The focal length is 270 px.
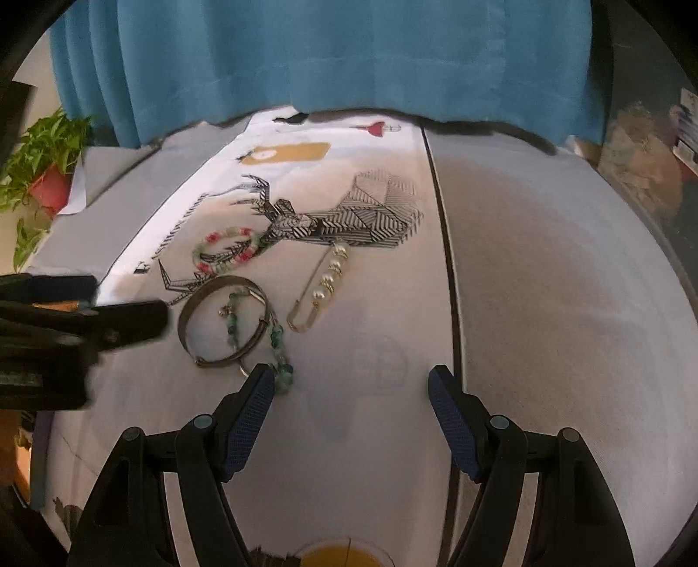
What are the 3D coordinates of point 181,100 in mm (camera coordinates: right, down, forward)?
(-377, -436, 392)

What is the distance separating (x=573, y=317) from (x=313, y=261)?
18.6cm

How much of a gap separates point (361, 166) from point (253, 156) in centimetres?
15.8

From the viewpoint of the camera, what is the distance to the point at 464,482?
92 millimetres

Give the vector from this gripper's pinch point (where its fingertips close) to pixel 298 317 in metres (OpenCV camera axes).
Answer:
(-0.031, -0.024, 0.023)

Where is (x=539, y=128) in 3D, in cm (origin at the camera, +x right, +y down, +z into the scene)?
(31.3, -27.4, 29.5)

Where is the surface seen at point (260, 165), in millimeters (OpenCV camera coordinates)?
(-109, -159, 289)

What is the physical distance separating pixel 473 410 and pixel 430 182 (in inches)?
8.74

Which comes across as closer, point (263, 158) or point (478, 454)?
point (478, 454)

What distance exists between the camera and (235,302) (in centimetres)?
16.1

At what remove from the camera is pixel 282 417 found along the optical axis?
0.118m

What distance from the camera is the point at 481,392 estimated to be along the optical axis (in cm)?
11.8

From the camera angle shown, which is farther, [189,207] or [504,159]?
[504,159]

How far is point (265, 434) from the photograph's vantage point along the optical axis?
4.42 inches

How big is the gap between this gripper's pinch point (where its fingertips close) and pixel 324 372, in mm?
14

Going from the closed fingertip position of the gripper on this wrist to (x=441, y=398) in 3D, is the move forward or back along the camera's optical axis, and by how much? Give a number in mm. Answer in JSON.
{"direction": "back", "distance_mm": 30}

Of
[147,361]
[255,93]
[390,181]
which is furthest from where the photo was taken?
[255,93]

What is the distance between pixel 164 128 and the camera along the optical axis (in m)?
0.425

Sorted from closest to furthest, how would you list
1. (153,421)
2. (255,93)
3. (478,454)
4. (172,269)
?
(478,454), (153,421), (172,269), (255,93)

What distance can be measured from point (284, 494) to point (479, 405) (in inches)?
3.61

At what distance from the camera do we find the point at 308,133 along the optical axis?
0.348 m

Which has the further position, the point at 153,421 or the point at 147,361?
the point at 147,361

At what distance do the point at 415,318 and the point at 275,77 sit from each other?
1.631 feet

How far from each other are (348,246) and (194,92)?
0.557 meters

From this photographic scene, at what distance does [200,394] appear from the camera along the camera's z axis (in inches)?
4.88

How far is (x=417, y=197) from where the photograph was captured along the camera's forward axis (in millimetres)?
223

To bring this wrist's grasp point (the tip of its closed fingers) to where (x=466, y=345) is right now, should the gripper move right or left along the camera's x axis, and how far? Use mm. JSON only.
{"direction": "right", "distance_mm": 62}
